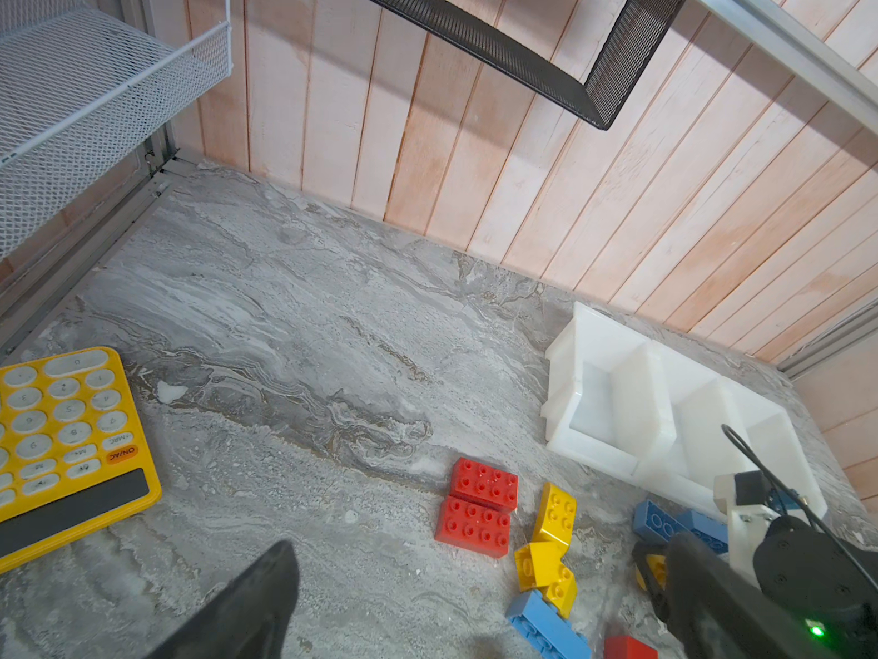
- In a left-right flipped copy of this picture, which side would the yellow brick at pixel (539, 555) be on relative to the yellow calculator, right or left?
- Left.
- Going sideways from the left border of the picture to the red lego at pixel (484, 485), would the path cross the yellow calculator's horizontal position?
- Yes.
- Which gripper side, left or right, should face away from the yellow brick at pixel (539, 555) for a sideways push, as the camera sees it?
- Left.
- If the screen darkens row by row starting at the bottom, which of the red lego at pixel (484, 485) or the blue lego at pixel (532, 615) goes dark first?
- The blue lego.
